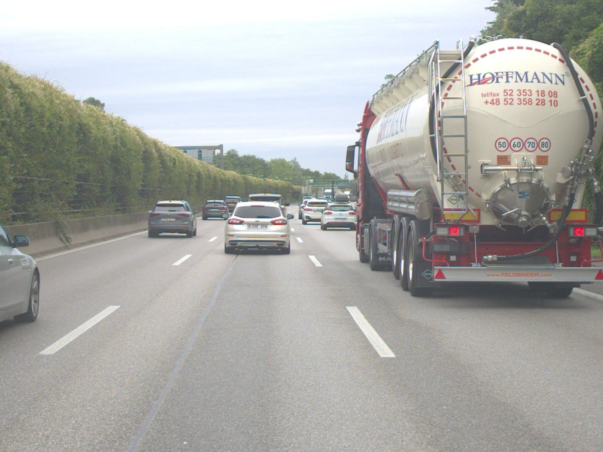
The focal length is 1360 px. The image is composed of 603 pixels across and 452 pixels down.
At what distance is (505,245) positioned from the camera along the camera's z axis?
21.2m

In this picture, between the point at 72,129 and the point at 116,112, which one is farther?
the point at 116,112

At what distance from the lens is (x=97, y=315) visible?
57.3 feet

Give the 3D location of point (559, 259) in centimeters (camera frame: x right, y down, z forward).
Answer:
(339, 43, 1793)

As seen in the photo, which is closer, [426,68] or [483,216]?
[483,216]

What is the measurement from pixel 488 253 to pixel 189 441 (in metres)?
10.1

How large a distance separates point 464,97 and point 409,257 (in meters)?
6.03

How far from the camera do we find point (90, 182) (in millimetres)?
46701

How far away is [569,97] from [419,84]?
5504 millimetres

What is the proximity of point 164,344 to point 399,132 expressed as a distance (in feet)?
38.7

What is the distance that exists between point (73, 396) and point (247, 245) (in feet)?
83.7

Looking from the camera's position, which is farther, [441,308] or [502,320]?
[441,308]

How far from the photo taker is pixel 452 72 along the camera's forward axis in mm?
19650

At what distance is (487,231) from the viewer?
2044 cm

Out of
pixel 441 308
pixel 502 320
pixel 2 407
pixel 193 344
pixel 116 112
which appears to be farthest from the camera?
pixel 116 112

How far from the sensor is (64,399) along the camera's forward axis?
34.0ft

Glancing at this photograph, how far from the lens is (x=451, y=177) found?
735 inches

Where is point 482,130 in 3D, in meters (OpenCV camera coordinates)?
(2.37, -1.23, 17.84)

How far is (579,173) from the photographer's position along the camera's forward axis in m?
17.8

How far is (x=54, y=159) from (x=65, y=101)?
137 inches

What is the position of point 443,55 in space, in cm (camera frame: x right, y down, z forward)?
(193, -230, 1852)

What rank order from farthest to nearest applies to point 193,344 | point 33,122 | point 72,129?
point 72,129 > point 33,122 > point 193,344

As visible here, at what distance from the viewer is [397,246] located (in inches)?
1031
